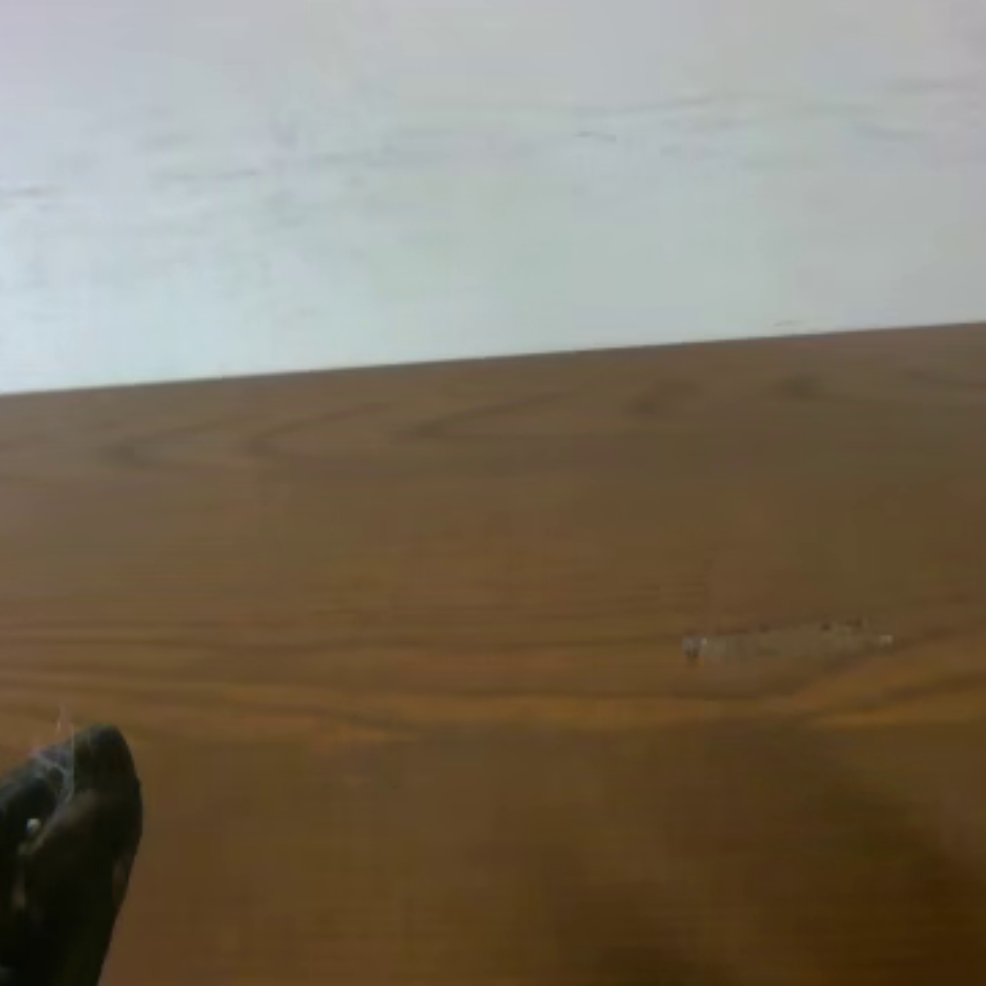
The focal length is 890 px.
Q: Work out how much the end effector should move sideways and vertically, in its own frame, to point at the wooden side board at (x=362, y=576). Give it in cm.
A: You'd move 9.7 cm left and 14.0 cm down.
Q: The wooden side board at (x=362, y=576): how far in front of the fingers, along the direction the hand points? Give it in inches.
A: Close to 11.5 in.
